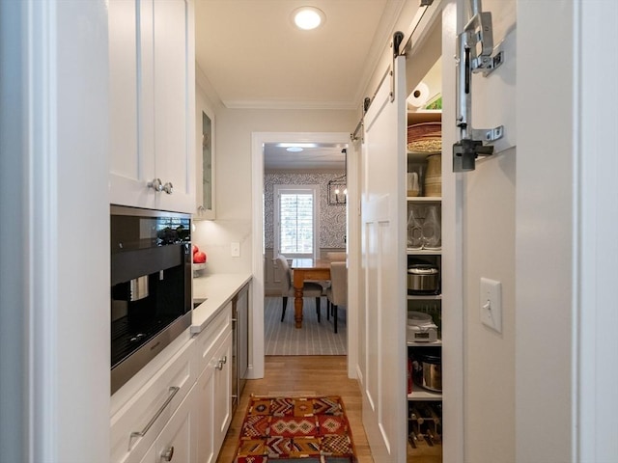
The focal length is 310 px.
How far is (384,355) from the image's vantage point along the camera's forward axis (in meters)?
1.50

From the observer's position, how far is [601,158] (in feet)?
1.32

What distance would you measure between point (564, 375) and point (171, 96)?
1287 millimetres

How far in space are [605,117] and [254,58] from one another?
210 cm

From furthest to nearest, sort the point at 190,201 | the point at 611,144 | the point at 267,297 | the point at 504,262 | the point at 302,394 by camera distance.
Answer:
1. the point at 267,297
2. the point at 302,394
3. the point at 190,201
4. the point at 504,262
5. the point at 611,144

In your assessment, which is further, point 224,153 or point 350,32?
point 224,153

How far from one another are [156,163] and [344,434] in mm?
1980

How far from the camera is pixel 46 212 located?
15.3 inches

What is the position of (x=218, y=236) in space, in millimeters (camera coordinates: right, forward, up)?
(-823, 2826, -48)

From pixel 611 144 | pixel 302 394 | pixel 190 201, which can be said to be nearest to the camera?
pixel 611 144

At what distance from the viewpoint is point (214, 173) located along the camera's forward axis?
2.76 metres

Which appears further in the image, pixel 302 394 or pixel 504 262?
pixel 302 394

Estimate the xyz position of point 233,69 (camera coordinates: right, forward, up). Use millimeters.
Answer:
(-548, 2242, 1170)

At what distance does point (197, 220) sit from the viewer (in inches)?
102

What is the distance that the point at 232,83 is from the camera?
245 centimetres

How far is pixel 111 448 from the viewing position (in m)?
0.71

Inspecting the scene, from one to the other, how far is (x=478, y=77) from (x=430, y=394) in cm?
163

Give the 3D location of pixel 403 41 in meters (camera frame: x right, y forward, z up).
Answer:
(0.39, 1.29, 0.79)

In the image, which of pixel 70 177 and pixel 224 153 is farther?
pixel 224 153

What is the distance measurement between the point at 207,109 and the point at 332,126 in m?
1.09

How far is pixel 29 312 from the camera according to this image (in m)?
0.38

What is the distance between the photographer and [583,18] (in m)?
0.41

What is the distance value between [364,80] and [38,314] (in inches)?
94.4
